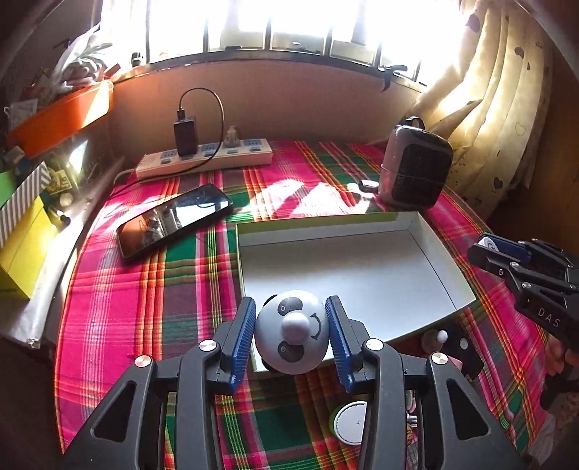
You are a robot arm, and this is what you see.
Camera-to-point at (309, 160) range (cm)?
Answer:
About 41.8 cm
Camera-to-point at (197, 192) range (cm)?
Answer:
About 29.6 cm
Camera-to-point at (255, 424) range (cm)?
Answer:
About 12.9 cm
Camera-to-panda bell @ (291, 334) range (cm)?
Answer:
About 9.6 cm
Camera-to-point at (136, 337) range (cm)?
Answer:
About 16.2 cm
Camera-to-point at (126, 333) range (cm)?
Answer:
About 16.1 cm
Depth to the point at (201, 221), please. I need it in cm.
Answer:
About 26.1 cm
